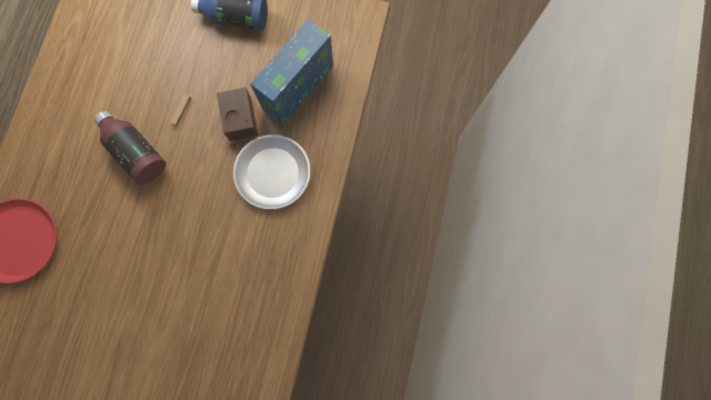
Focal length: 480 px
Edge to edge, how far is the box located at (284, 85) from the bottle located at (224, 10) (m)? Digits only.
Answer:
0.097
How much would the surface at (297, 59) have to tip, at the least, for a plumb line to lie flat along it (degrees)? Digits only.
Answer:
90
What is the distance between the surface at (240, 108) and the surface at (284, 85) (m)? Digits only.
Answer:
0.116
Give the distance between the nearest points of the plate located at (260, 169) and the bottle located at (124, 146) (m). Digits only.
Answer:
0.122
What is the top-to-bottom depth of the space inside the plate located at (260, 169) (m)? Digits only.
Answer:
0.011
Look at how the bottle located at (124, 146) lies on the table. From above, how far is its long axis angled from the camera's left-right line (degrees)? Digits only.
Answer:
46
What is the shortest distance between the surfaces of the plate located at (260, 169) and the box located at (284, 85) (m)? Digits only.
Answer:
0.024
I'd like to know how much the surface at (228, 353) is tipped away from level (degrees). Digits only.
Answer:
0
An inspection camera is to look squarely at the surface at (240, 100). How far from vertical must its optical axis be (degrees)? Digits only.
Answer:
0
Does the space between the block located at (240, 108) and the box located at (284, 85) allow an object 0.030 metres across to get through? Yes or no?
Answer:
no
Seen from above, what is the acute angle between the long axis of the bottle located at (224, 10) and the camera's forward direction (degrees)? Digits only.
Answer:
84
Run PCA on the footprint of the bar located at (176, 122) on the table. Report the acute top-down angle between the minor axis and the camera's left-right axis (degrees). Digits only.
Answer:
21
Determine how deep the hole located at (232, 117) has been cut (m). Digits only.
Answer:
0.006
